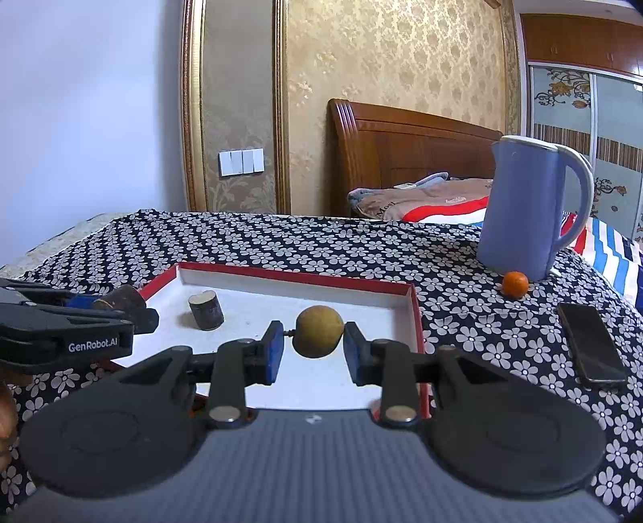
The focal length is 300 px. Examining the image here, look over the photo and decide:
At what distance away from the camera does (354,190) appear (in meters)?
1.266

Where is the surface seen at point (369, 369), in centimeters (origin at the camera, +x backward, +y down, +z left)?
(-9.4, 3.8, -1.9)

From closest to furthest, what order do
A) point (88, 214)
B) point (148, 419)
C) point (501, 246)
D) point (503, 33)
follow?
point (148, 419)
point (501, 246)
point (88, 214)
point (503, 33)

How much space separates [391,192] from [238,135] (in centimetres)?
67.7

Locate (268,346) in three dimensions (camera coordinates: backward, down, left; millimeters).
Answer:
(-99, 31, 15)

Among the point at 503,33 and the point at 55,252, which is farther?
the point at 503,33

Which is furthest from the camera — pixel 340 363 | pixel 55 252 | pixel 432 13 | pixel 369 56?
pixel 432 13

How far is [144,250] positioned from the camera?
543mm

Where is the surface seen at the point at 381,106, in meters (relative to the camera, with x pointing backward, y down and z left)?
(-1.345, -0.742, -0.349)

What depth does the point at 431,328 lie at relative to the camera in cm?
31.6

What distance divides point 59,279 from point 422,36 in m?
2.031

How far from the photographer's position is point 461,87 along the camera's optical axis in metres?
1.688

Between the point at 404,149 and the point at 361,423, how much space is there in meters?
1.556

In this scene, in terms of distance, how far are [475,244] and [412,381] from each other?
57.3 centimetres

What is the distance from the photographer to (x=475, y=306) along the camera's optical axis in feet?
1.156

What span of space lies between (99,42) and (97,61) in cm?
8.2

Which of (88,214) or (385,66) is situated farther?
(385,66)

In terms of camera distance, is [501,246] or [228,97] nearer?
[501,246]

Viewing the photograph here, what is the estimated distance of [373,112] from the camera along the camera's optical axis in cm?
132.1

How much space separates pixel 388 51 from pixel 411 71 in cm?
21.0

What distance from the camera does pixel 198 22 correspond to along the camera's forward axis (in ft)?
2.549

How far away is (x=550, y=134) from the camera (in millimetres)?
2369

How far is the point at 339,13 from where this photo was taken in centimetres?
109.0
